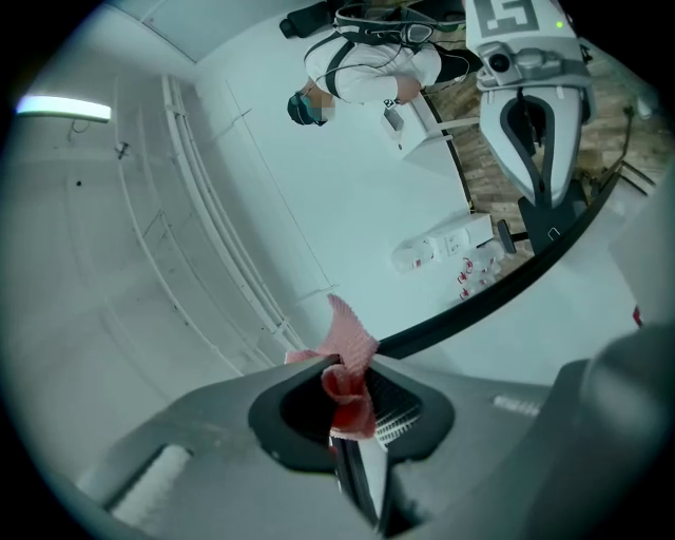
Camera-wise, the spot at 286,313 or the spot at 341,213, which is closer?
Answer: The spot at 341,213
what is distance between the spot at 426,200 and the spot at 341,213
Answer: 103 cm
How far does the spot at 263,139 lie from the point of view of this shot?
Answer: 137 cm
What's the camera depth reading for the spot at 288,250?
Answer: 187 cm
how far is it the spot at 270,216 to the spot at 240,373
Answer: 165 cm
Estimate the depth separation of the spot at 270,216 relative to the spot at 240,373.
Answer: 61 cm
